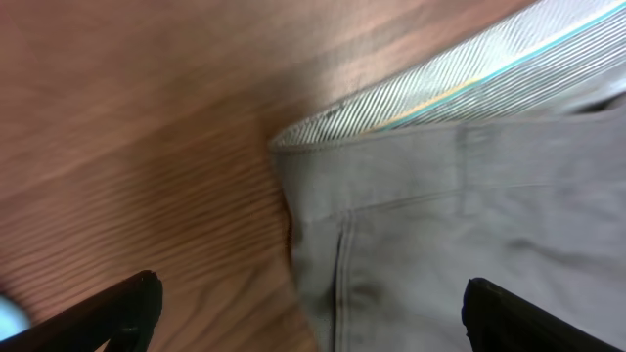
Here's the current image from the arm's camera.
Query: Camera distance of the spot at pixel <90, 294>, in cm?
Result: 18.6 cm
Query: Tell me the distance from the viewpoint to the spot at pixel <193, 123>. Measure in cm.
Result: 16.5 cm
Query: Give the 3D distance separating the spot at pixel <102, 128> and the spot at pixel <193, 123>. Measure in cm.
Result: 4.8 cm
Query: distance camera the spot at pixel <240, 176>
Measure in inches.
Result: 6.7 in
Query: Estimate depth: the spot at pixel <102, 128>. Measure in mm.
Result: 165 mm
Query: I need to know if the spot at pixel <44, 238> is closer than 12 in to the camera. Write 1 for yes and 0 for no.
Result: 1
